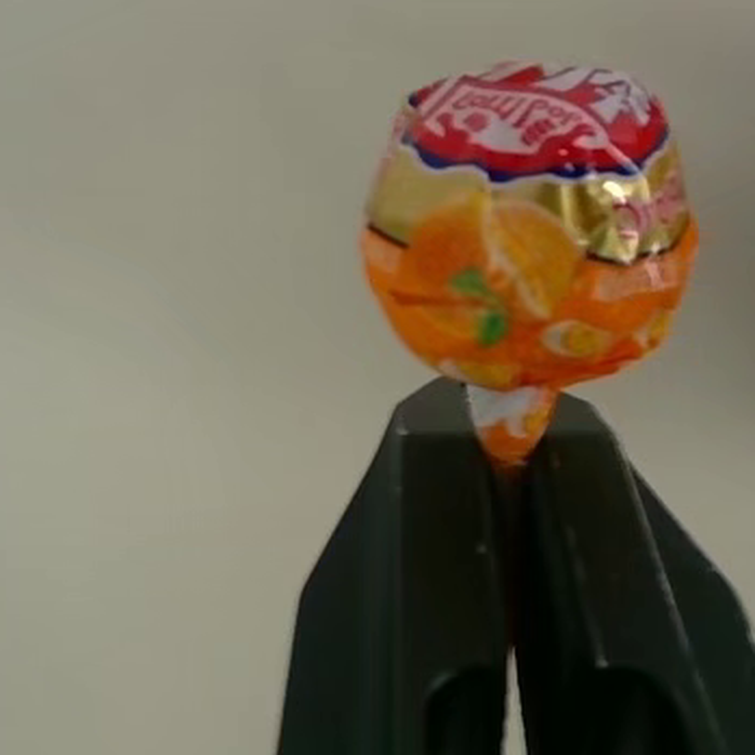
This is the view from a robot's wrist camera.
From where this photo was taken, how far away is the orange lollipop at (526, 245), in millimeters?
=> 69 millimeters
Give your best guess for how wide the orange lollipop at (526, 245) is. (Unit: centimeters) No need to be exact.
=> 3 centimeters
